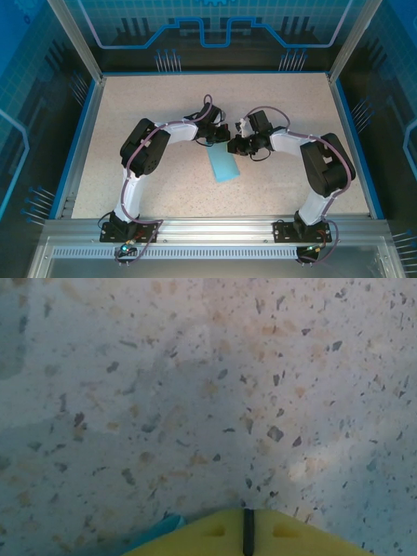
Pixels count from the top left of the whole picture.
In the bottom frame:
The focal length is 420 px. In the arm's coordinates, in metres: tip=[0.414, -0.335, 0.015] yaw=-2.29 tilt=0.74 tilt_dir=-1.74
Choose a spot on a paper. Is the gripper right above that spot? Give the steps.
Paper: pixel (155, 531)
Going straight down, the gripper lands at: (240, 526)
Error right in the image ≈ -0.020 m
Error up in the image ≈ 0.005 m
Image right, in the arm's axes = (cos(yaw), sin(yaw)) = (cos(-2.29), sin(-2.29)) = (-0.659, -0.752)
Image up, in the arm's axes = (-sin(yaw), cos(yaw)) = (0.752, -0.659)
Move = error right × image right + error up × image up = -0.020 × (-0.659, -0.752) + 0.005 × (0.752, -0.659) = (0.017, 0.012) m
New position = tip + move = (0.414, -0.335) + (0.017, 0.012) = (0.431, -0.323) m
Distance to move = √(0.017² + 0.012²) = 0.021 m
Lined up (within 0.02 m)? 0.021 ≥ 0.02, so no
